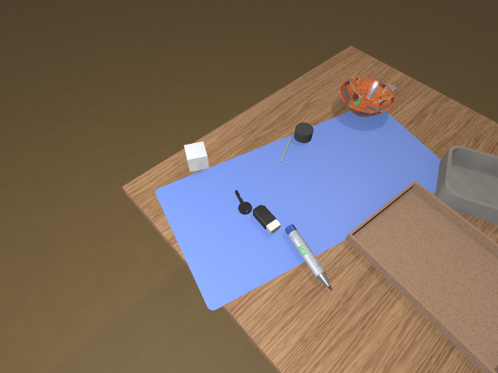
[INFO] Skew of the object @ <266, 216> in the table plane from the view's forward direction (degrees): 38
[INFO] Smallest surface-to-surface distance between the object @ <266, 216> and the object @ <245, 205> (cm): 0.5
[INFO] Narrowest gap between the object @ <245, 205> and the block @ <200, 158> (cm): 7.7
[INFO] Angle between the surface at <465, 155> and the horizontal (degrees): 90
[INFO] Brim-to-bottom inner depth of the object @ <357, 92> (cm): 3.4
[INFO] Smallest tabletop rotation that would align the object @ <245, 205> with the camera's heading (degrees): 17
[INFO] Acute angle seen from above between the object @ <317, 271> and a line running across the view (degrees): 62
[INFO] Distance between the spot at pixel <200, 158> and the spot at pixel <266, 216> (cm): 17.1
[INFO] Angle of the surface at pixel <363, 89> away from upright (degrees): 41
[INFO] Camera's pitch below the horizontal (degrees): 55
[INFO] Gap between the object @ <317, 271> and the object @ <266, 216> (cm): 1.0
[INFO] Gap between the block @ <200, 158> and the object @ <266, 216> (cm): 13.5
